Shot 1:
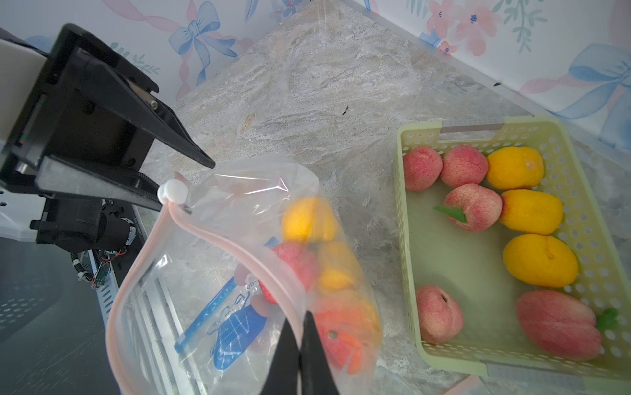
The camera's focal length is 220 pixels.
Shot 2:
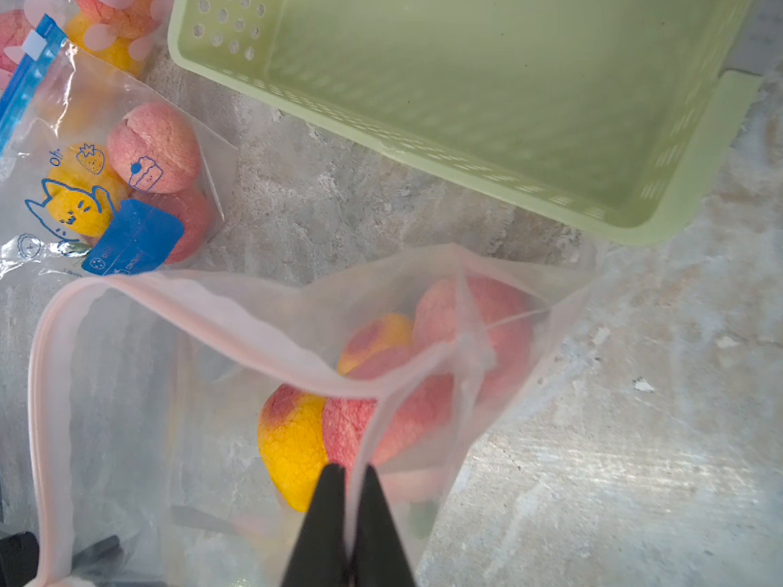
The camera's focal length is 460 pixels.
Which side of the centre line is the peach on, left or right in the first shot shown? right
